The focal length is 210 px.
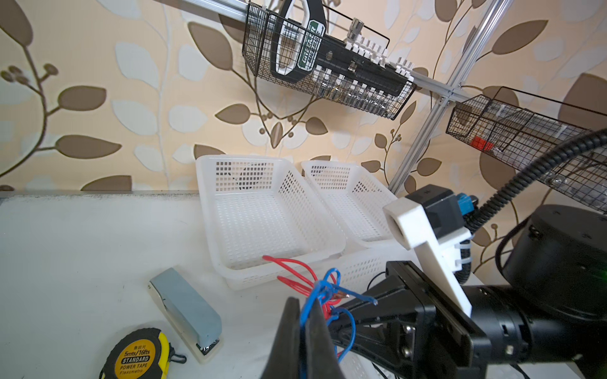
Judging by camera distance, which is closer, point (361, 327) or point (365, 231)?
point (361, 327)

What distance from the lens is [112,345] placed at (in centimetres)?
29.7

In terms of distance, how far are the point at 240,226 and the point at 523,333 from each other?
488 millimetres

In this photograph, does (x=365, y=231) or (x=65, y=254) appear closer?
(x=65, y=254)

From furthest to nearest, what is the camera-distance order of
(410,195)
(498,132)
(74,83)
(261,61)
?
(498,132) > (74,83) > (261,61) > (410,195)

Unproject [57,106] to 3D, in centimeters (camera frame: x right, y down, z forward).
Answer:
(-47.3, -15.0, 40.8)

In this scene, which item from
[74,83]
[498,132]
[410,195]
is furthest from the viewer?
[498,132]

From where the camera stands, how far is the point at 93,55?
0.389m

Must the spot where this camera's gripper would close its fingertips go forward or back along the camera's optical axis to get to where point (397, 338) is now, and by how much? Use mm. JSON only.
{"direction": "forward", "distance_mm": 78}

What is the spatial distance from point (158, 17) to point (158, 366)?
1.734 feet

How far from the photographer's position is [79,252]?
382mm

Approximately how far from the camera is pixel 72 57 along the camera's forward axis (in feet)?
1.249

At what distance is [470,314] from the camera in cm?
16.6

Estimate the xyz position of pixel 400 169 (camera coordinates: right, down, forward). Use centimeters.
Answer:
(41.9, -7.9, 91.6)

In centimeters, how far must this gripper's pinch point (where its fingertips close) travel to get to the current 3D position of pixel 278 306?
35.2

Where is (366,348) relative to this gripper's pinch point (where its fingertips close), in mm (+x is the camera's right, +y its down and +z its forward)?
(53, 72, 81)

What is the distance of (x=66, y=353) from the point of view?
0.279 meters

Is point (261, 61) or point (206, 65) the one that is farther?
point (206, 65)

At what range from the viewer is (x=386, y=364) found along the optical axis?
17.2 centimetres

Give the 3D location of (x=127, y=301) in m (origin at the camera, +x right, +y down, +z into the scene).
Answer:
(-0.285, 0.170, 0.343)

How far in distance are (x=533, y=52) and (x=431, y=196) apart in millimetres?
774

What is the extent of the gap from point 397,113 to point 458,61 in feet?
1.384

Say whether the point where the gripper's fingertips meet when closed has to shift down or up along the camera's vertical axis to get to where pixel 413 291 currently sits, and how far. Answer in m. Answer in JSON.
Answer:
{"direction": "down", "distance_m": 0.029}

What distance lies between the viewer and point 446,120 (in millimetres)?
779

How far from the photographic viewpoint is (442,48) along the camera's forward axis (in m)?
0.664

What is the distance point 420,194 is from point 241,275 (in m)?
0.269

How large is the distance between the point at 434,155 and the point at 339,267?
26.56 inches
